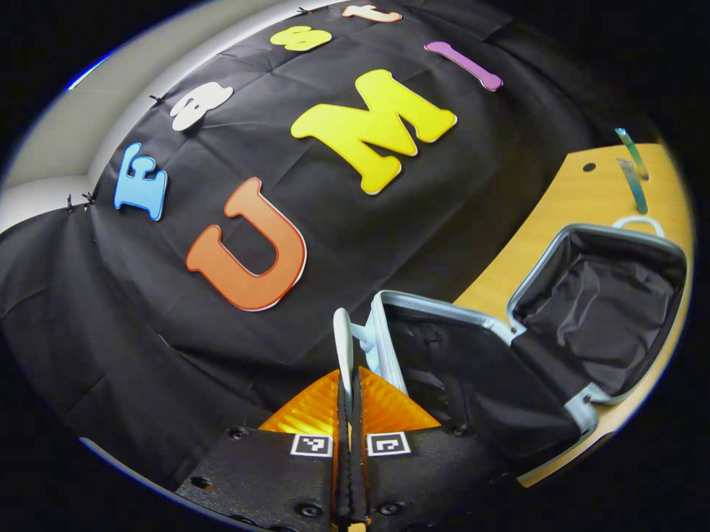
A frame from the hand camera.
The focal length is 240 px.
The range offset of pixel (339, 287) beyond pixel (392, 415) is 42.1 cm.
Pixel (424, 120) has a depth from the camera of 44.0 cm.
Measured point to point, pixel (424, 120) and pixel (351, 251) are 40.4 cm apart.
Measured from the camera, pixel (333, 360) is 54.1 cm away.
